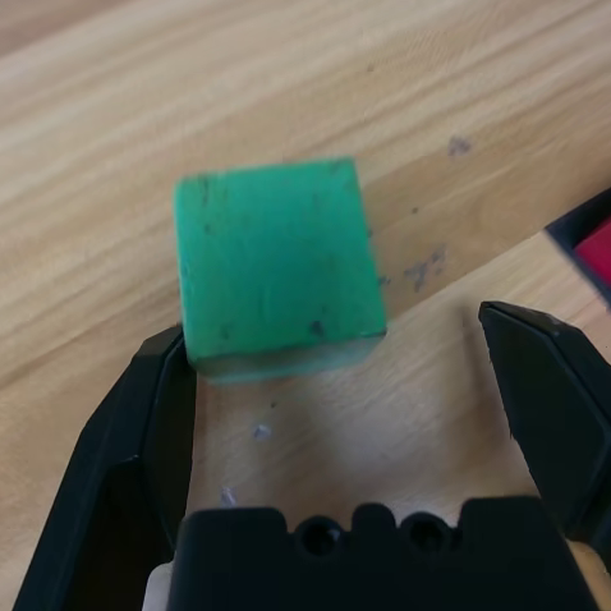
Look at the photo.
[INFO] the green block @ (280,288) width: 1.7 inches
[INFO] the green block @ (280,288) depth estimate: 4.4 inches
